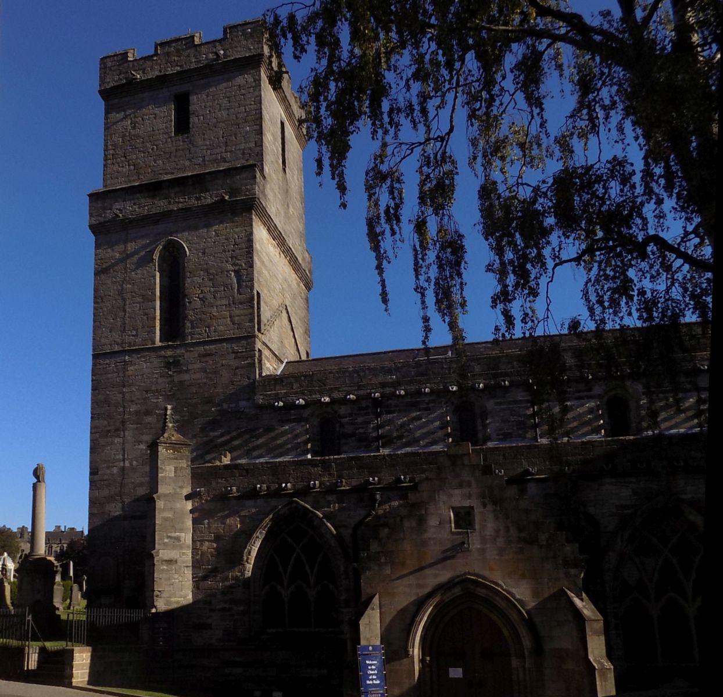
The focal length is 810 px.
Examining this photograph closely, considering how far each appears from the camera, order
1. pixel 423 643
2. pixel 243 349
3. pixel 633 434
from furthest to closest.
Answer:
pixel 243 349
pixel 633 434
pixel 423 643

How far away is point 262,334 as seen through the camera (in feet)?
86.9

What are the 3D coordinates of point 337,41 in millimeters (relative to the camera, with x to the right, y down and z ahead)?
(-388, -4947, 13039)

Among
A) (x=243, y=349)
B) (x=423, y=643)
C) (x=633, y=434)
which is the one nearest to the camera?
(x=423, y=643)

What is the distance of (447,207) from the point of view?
43.1ft

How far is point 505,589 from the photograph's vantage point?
1456 cm

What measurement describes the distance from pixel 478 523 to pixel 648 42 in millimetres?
8635

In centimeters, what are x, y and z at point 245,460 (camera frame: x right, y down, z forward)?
(-345, 333, 2411)

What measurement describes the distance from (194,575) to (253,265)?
10769 mm

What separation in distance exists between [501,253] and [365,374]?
12.8 m

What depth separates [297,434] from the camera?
24.1 metres

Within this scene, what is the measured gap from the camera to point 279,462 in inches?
784

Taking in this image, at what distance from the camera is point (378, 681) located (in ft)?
46.2

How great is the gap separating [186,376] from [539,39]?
16.9 m

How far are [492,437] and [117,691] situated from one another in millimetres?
11375

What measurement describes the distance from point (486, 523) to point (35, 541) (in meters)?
16.6

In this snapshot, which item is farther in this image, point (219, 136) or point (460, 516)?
point (219, 136)

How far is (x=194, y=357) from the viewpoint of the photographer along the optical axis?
26.1m

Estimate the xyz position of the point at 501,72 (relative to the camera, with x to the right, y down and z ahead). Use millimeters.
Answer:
(2182, -4297, 12586)

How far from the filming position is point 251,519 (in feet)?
64.5

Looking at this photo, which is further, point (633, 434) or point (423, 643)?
point (633, 434)

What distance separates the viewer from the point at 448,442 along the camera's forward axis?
888 inches
